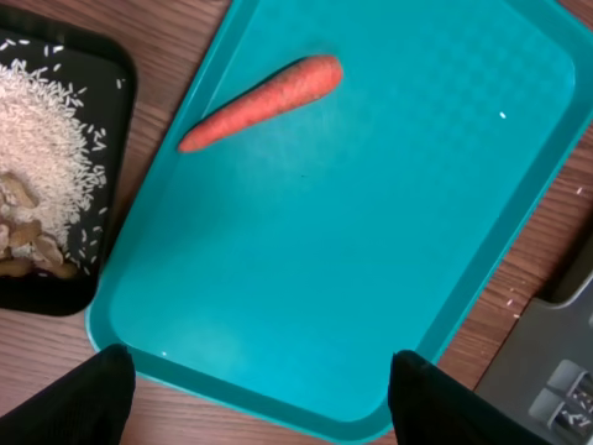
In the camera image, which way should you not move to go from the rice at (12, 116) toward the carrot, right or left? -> Left
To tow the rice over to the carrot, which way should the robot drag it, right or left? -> Right
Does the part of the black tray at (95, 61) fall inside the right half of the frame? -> No
